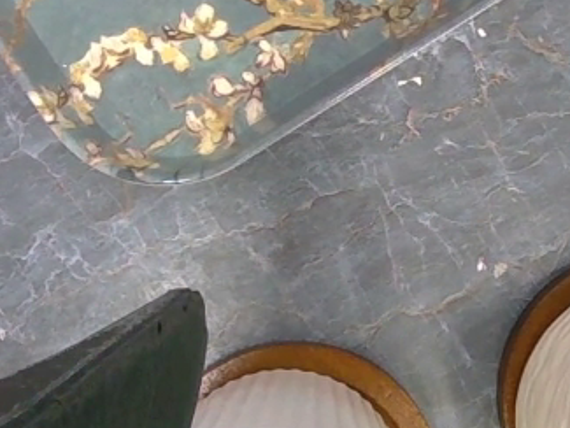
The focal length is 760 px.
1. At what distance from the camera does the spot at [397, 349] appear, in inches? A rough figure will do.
Roughly 11 in.
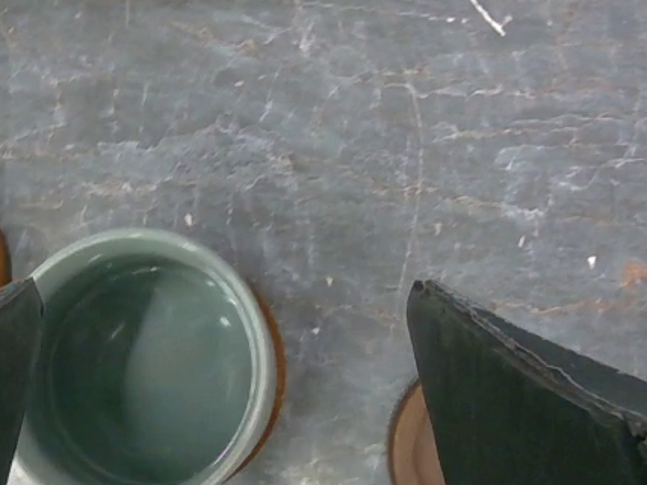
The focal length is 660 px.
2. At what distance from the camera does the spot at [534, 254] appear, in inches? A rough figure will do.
Roughly 13 in.
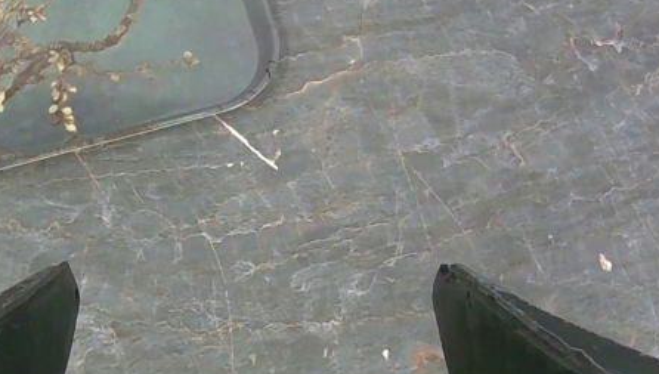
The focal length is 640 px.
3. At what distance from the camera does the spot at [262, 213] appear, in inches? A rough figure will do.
Roughly 14 in.
